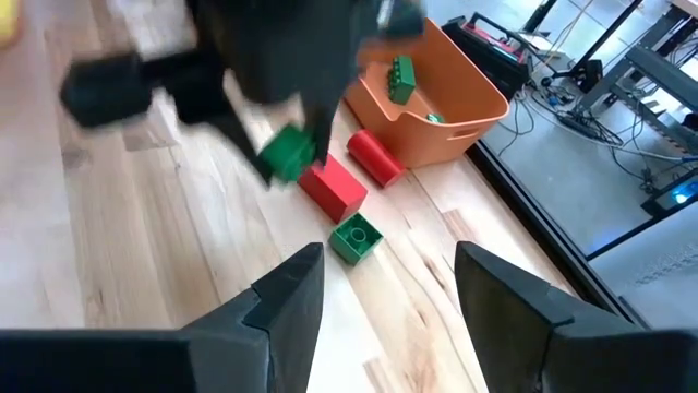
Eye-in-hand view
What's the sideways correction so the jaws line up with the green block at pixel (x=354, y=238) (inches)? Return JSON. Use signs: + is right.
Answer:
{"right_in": -0.5}
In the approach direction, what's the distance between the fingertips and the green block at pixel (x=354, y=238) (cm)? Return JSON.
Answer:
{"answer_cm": 17.7}
